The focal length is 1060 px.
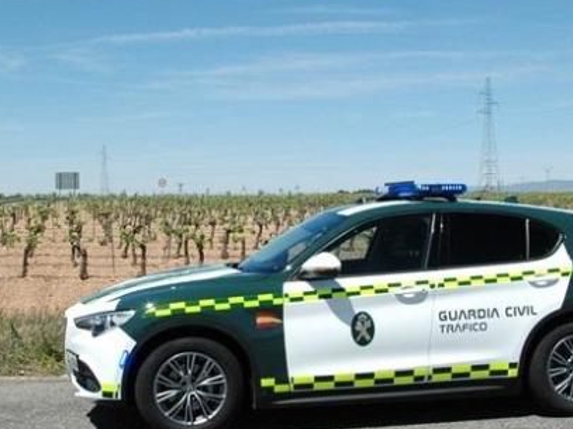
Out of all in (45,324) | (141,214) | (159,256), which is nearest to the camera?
(45,324)

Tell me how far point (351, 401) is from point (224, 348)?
96 cm

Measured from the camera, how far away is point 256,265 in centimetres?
801

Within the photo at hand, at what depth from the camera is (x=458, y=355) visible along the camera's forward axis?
25.1ft

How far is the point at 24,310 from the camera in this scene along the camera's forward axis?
17.9 metres

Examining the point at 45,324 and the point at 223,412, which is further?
the point at 45,324

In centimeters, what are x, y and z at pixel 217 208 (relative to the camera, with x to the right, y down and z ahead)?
(-379, -32, 5810)

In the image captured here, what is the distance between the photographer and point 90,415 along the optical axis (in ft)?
26.2

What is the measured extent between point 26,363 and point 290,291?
12.7 ft

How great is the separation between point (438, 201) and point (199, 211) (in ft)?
133

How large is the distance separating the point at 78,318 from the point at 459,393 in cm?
277

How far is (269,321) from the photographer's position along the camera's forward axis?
7.36 metres

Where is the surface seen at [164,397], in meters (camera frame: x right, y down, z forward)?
(-0.83, 1.24, 7.24)

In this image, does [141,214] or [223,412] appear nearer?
[223,412]

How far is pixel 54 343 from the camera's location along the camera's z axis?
10.5 meters

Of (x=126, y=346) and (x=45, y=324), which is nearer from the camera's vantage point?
(x=126, y=346)

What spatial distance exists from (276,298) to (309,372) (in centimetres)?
55

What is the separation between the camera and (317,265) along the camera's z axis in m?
7.29

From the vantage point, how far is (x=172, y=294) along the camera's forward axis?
735 centimetres

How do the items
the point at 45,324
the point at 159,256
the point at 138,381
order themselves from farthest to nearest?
the point at 159,256 > the point at 45,324 > the point at 138,381

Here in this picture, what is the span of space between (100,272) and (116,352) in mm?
22539

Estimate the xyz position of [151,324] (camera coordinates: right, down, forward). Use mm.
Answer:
(-919, 745, 7229)

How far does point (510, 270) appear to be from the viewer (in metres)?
7.85
